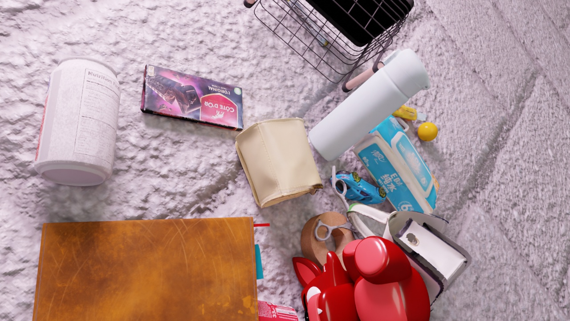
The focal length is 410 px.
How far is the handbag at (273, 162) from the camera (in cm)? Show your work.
Edges: (265, 120), (289, 199)
Actual size across the line of sight ~ 12.3 cm
Size in the image = sqrt((289 - 265)**2 + (199 - 120)**2) = 83 px
Depth = focal length * actual size / size in the image = 410 * 12.3 / 83 = 60.8 cm
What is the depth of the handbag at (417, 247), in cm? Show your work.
Edges: (352, 203), (440, 294)
Actual size across the line of sight ~ 18.0 cm
Size in the image = sqrt((440 - 352)**2 + (294 - 203)**2) = 127 px
Depth = focal length * actual size / size in the image = 410 * 18.0 / 127 = 58.1 cm
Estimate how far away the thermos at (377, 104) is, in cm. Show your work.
Edges: (311, 145), (421, 61)
Actual size across the line of sight ~ 21.8 cm
Size in the image = sqrt((421 - 311)**2 + (145 - 61)**2) = 138 px
Depth = focal length * actual size / size in the image = 410 * 21.8 / 138 = 64.8 cm
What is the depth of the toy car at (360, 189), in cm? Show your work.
Edges: (335, 173), (384, 201)
Actual size across the line of sight ~ 9.6 cm
Size in the image = sqrt((384 - 335)**2 + (201 - 173)**2) = 56 px
Depth = focal length * actual size / size in the image = 410 * 9.6 / 56 = 70.3 cm
